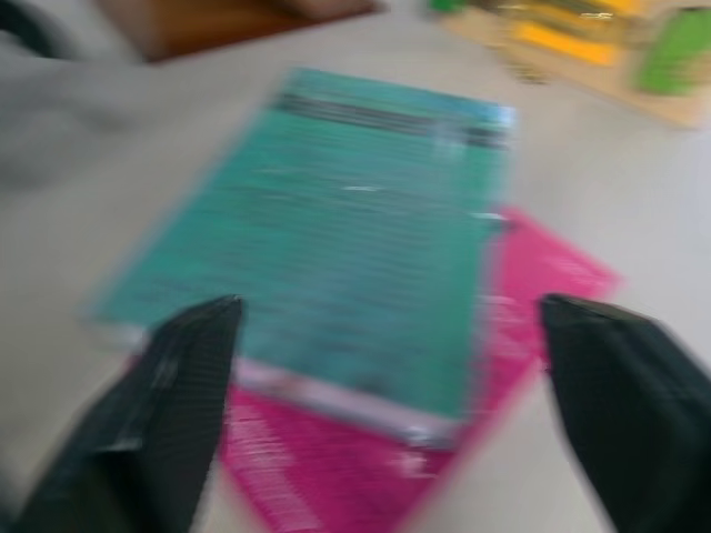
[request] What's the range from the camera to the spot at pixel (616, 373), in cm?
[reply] 6.9 centimetres
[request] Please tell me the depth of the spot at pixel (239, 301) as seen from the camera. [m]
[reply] 0.102 metres
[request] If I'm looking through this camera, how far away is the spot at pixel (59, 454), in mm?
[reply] 58 millimetres
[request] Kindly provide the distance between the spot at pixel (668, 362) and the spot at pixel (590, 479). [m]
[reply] 0.026 metres
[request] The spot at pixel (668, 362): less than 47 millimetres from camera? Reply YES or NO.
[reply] NO
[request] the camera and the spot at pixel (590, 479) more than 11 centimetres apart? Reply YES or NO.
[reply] NO
